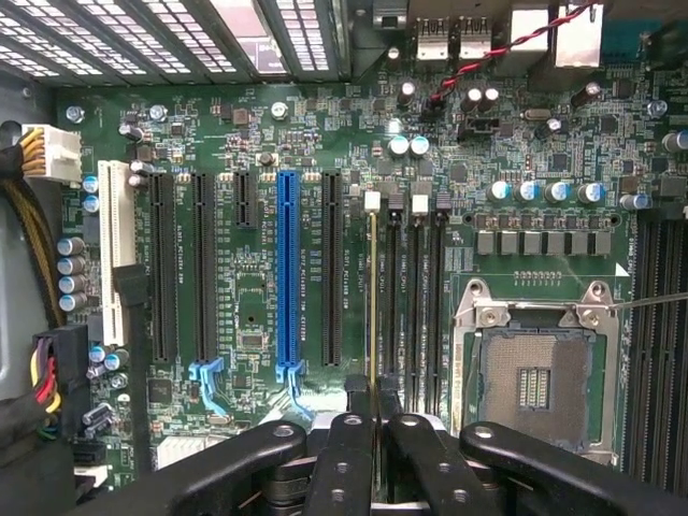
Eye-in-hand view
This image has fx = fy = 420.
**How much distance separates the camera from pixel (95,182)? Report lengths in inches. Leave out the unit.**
7.8

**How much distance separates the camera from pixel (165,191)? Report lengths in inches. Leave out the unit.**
7.8

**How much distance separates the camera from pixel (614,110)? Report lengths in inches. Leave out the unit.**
7.5

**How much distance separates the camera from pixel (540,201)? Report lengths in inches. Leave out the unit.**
7.6

